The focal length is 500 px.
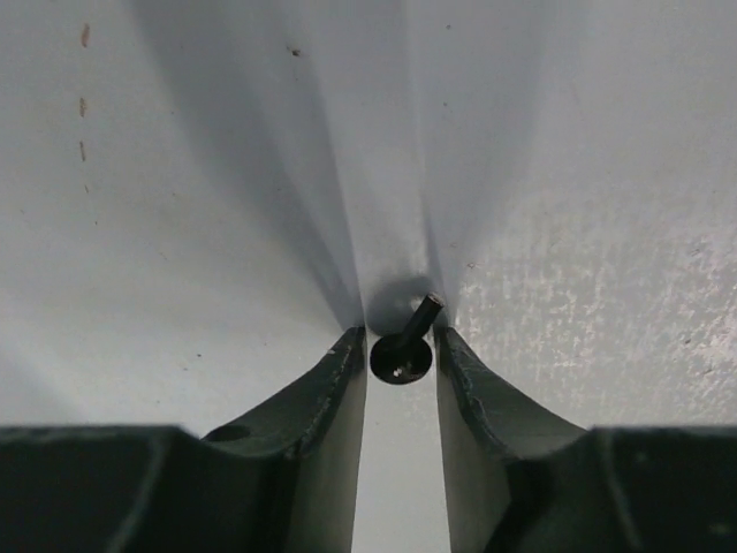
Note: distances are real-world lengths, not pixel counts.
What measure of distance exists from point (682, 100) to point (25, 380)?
21.2 centimetres

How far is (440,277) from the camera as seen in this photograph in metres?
0.133

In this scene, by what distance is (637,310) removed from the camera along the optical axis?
13.7cm

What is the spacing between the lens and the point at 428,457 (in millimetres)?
203

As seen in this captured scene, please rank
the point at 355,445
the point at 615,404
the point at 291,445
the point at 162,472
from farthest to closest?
the point at 615,404 → the point at 355,445 → the point at 291,445 → the point at 162,472

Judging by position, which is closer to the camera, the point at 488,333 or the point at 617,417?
the point at 488,333

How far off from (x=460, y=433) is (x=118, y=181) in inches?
3.74

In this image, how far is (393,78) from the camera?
9.8cm

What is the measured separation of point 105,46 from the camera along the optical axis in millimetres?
98

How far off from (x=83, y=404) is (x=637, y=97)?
0.656 ft

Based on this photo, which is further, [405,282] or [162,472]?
[405,282]

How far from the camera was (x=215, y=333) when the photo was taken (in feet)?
0.508

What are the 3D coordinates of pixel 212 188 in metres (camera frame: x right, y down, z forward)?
(-0.036, -0.021, 0.118)

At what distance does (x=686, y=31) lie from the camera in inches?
3.42

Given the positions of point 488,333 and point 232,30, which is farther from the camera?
point 488,333

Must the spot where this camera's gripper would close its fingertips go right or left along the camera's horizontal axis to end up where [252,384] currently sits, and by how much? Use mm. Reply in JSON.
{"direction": "left", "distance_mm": 49}

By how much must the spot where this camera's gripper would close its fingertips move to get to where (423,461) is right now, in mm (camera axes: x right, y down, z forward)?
(13, 58, 56)

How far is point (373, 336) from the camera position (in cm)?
15.2

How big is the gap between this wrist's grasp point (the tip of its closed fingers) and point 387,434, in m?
0.060

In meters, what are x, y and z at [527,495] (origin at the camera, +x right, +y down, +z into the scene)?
(0.016, 0.021, 0.047)

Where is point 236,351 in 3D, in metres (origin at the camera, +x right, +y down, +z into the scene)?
(-0.042, 0.024, 0.161)

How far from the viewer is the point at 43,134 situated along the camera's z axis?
11.2 cm

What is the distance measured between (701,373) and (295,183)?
0.143 m

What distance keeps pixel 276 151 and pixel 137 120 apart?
0.029 metres

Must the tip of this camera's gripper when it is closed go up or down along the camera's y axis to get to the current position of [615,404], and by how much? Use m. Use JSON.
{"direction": "down", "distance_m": 0.027}

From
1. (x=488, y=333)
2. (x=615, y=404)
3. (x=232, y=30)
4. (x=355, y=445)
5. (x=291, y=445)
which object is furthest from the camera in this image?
(x=615, y=404)
